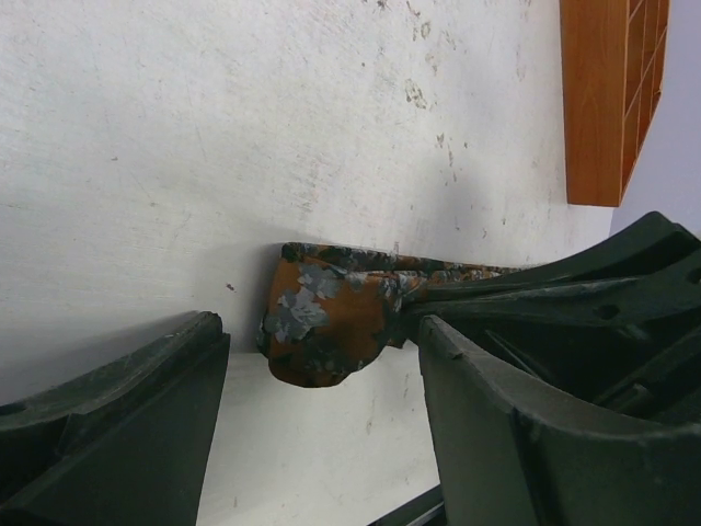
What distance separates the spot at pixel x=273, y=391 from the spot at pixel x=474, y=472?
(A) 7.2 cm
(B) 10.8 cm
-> (B) 10.8 cm
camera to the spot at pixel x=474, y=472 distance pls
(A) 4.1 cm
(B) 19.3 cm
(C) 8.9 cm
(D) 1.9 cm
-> (C) 8.9 cm
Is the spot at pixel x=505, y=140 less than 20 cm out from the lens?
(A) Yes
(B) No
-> (B) No
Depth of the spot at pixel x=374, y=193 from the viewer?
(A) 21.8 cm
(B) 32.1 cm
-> (A) 21.8 cm
